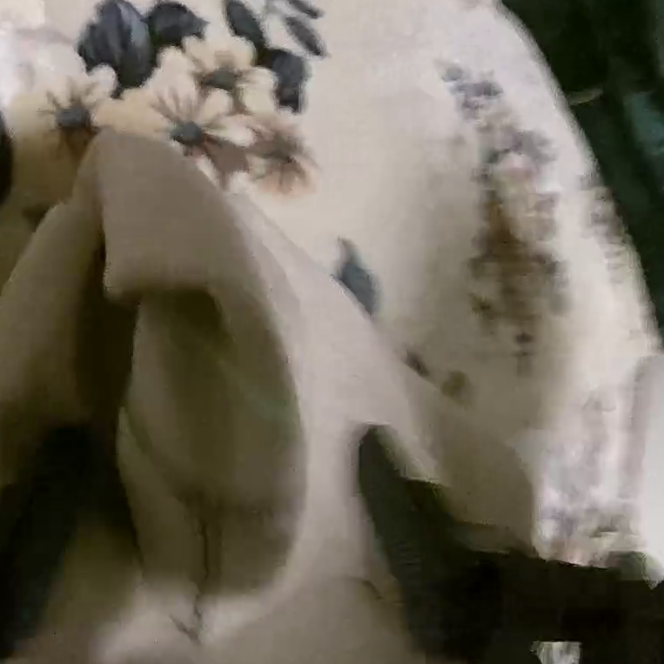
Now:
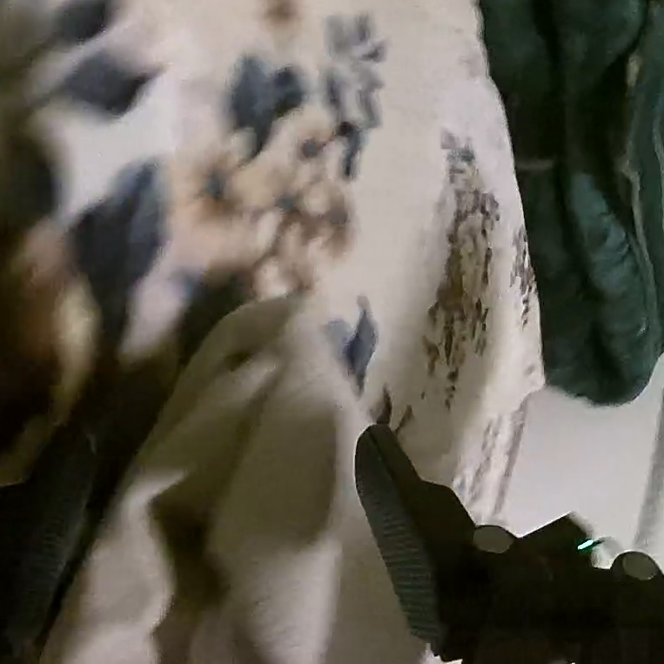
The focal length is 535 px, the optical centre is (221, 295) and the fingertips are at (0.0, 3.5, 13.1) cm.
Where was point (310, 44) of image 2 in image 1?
out of view
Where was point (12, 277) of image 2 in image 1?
out of view
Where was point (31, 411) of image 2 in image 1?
out of view
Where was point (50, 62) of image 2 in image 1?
out of view
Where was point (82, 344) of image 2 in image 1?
out of view
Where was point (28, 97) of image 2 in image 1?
out of view
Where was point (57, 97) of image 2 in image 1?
out of view
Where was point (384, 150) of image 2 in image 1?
[341, 81]
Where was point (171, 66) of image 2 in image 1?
[0, 24]
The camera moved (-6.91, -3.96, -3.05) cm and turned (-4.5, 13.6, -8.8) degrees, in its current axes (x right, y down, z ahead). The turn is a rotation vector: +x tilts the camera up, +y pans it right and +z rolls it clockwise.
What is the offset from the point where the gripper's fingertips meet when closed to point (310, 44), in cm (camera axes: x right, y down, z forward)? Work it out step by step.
In image 1: out of view, so can't triangulate
Depth by eye ≈ 19.8 cm
Right of the camera ≈ 3.6 cm
Down from the camera ≈ -10.1 cm
Offset = (right, down, depth) − fingertips = (3.6, -10.1, 19.8) − (0.0, 3.5, 13.1) = (3.6, -13.6, 6.7) cm
Between the fingers? no
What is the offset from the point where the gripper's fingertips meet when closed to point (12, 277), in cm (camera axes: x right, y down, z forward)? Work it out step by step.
In image 1: out of view, so can't triangulate
Depth by eye ≈ 11.7 cm
Right of the camera ≈ -4.8 cm
Down from the camera ≈ -0.4 cm
Offset = (right, down, depth) − fingertips = (-4.8, -0.4, 11.7) − (0.0, 3.5, 13.1) = (-4.8, -3.9, -1.4) cm
Between the fingers? no
